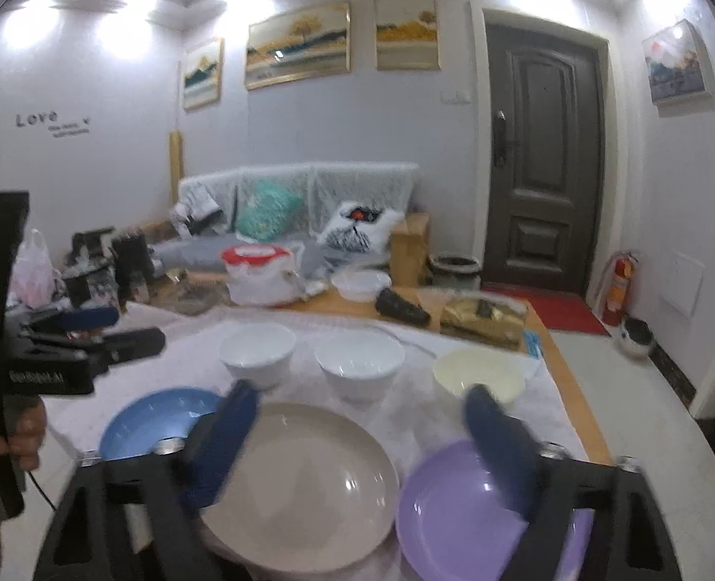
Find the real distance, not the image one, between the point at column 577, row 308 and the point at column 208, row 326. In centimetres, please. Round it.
215 cm.
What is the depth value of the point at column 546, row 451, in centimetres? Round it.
7 cm.
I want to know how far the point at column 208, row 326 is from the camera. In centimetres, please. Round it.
59 cm.
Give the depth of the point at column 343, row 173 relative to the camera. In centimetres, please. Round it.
175 cm.
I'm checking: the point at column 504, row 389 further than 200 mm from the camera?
Yes.
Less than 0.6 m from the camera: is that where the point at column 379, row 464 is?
Yes.
